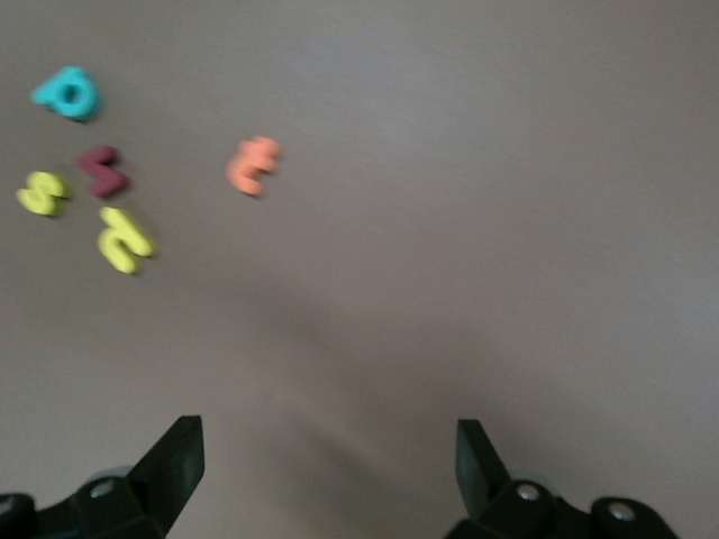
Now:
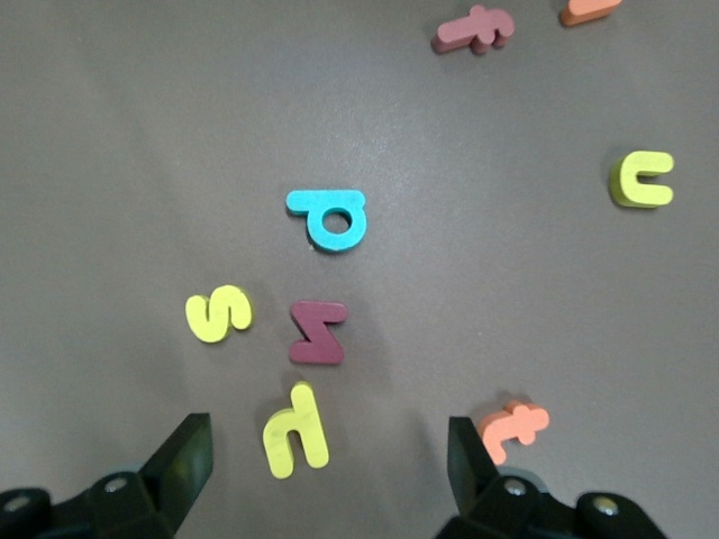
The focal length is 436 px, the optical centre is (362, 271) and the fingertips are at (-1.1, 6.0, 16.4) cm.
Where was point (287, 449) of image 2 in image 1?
[121, 252]
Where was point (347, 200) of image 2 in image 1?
[68, 76]
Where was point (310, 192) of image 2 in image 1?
[42, 85]
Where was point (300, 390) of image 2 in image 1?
[107, 212]
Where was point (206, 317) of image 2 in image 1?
[37, 199]
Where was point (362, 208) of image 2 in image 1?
[77, 76]
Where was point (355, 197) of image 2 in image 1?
[71, 71]
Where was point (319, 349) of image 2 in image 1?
[107, 181]
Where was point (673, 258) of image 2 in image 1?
out of view
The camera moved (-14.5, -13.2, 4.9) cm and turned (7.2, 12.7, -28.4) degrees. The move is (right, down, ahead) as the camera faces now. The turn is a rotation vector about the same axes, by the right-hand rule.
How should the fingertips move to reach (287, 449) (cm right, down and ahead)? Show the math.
In image 1: (121, 252)
Lens distortion: small
Corrected for the turn = (121, 252) rotated by (-7.2, -12.7, 28.4) degrees = (17, 152)
Parallax in y = 152 - 449 = -297 px
Pixels from centre = 152 - 271 = -119 px
Depth = (focal length × move down - pixels from centre × move ahead) / parallax = (436 × (-13.2) - (-119) × 4.9) / (-297) = (-5755.2 - (-583.1)) / (-297) = -5172.1 / (-297) = 17.4 cm
Right of the camera = (x - centre x) × depth / focal length = (287 - 362) × 17.4 / 436 = -3.0 cm
Down from the camera = (y - centre y) × depth / focal length = (449 - 271) × 17.4 / 436 = 7.1 cm
From the fingertips = (right, down, depth) - fingertips = (-3.0, 7.1, 17.4) - (-1.1, 6.0, 16.4) = (-1.9, 1.1, 1.0) cm
If I closed now, would that point be between the fingertips? maybe
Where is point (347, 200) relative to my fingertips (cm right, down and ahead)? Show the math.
In image 1: (68, 76)
Lens distortion: small
Corrected for the turn = (68, 76) rotated by (-7.2, -12.7, 28.4) degrees = (72, -36)
Parallax in x = 72 - 347 = -275 px
Pixels from centre = 72 - 362 = -290 px
Depth = (focal length × move right - pixels from centre × move ahead) / parallax = (436 × (-14.5) - (-290) × 4.9) / (-275) = (-6322 - (-1421)) / (-275) = -4901 / (-275) = 17.8 cm
Right of the camera = (x - centre x) × depth / focal length = (347 - 362) × 17.8 / 436 = -0.6 cm
Down from the camera = (y - centre y) × depth / focal length = (200 - 271) × 17.8 / 436 = -2.9 cm
From the fingertips = (right, down, depth) - fingertips = (-0.6, -2.9, 17.8) - (-1.1, 6.0, 16.4) = (0.5, -8.9, 1.4) cm
If I closed now, would that point be between the fingertips? no
